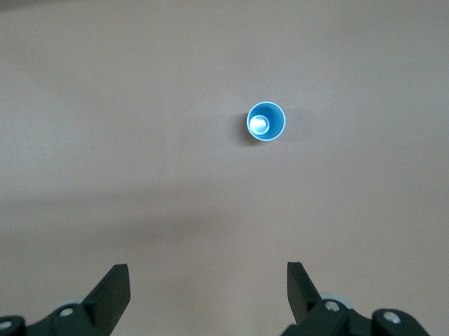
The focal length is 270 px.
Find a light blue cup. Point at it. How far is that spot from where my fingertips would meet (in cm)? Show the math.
Where the fingertips would meet: at (208, 267), depth ~ 16.4 cm
Light blue cup: at (265, 120), depth ~ 64.5 cm
Forward = object depth - fingertip depth = 64.5 - 16.4 = 48.1 cm
Right of the fingertips ~ 10.4 cm
Down from the fingertips ~ -17.5 cm
Total distance = sqrt(forward**2 + right**2 + down**2) = sqrt(48.1**2 + 10.4**2 + (-17.5)**2) = 52.2 cm
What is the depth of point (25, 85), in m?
0.644
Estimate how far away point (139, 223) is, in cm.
67.6
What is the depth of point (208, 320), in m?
0.698
